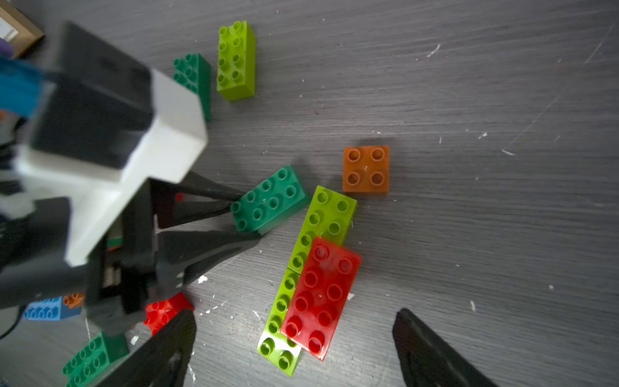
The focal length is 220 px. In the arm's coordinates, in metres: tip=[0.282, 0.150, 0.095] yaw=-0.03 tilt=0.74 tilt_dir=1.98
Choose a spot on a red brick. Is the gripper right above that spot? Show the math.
Red brick: pixel (321, 294)
Going straight down, the gripper lands at: (323, 296)
Gap right in the picture ≈ -0.001 m
Gap up in the picture ≈ 0.001 m
Picture right, in the arm's axes = (cos(yaw), sin(yaw)) = (cos(-0.03), sin(-0.03)) = (1.000, -0.030)
Picture up, in the arm's axes = (-sin(yaw), cos(yaw)) = (0.030, 1.000)
Move = gap right × picture right + gap up × picture up = -0.001 × (1.000, -0.030) + 0.001 × (0.030, 1.000) = (-0.001, 0.001) m
Goal = tip + move = (0.282, 0.150) + (-0.001, 0.001) = (0.281, 0.151) m
Distance to move = √((-0.001)² + 0.001²) = 0.001 m
Lined up (within 0.02 m)? 0.001 < 0.02, so yes
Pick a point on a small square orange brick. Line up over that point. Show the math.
Small square orange brick: pixel (366, 169)
Going straight down, the gripper lands at: (323, 296)
Gap right in the picture ≈ 0.028 m
Gap up in the picture ≈ 0.078 m
Picture right, in the arm's axes = (cos(yaw), sin(yaw)) = (cos(-0.03), sin(-0.03)) = (1.000, -0.030)
Picture up, in the arm's axes = (-sin(yaw), cos(yaw)) = (0.030, 1.000)
Move = gap right × picture right + gap up × picture up = 0.028 × (1.000, -0.030) + 0.078 × (0.030, 1.000) = (0.030, 0.077) m
Goal = tip + move = (0.282, 0.150) + (0.030, 0.077) = (0.312, 0.227) m
Distance to move = √(0.030² + 0.077²) = 0.083 m
Lined up to begin with (within 0.02 m)? 0.083 ≥ 0.02, so no
